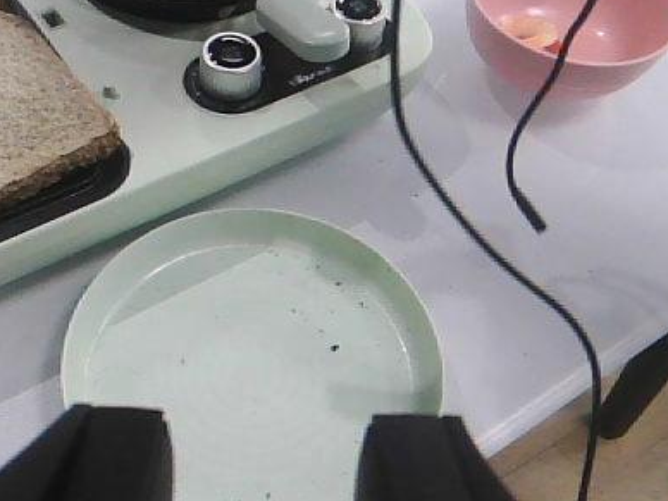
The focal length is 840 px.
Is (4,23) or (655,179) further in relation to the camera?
(655,179)

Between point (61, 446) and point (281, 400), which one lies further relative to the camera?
point (281, 400)

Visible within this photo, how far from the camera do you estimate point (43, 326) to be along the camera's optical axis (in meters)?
0.425

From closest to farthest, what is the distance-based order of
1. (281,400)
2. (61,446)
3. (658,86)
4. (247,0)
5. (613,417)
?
(61,446)
(281,400)
(247,0)
(658,86)
(613,417)

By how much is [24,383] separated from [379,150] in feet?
0.831

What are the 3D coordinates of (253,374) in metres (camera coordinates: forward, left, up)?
(0.421, 0.040, -0.062)

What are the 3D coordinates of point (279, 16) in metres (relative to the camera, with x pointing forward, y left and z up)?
(0.443, 0.029, 0.122)

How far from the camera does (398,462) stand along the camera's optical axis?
0.334 ft

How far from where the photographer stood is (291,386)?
0.419 m

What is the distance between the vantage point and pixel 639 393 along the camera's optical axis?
4.069 ft

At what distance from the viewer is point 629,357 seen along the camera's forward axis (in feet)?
1.531

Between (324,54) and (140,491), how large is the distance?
0.361 m

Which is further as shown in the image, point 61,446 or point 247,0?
point 247,0

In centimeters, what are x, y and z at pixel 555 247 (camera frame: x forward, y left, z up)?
(50.2, -12.8, 0.2)

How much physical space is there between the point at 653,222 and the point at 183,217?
28.1cm

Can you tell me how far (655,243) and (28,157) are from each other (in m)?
0.356

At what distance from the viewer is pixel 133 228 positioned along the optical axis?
438mm

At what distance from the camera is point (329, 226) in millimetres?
459

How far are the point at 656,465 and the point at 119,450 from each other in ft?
4.584

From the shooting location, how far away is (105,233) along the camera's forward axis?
0.423 meters

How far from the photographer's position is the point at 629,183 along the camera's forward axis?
540mm

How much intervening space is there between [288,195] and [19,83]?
166mm

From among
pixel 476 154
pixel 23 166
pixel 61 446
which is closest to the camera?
pixel 61 446
